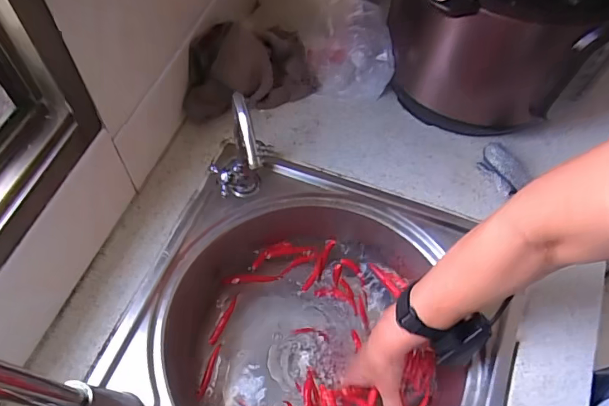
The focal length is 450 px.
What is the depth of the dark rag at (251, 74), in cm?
62.2
